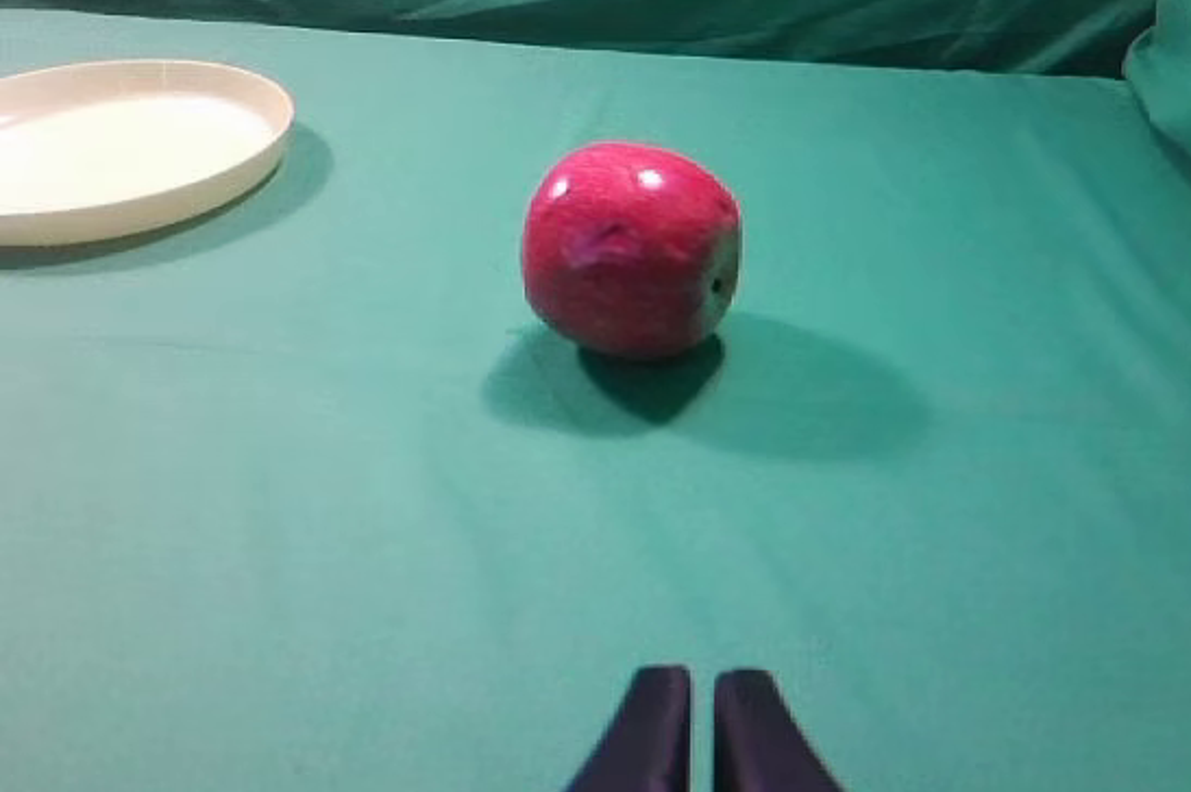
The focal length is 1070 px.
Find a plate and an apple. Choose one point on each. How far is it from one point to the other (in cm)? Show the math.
Plate: pixel (131, 144), depth ≈ 54.9 cm
Apple: pixel (632, 246), depth ≈ 36.4 cm
Gap across the image ≈ 27.7 cm
Depth gap = 54.9 - 36.4 = 18.5 cm
Straight-line distance = sqrt(gap across the image^2 + depth gap^2) = sqrt(27.7^2 + 18.5^2) = 33.3 cm
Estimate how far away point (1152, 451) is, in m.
0.376
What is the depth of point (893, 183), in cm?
54.1
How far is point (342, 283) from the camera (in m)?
0.451
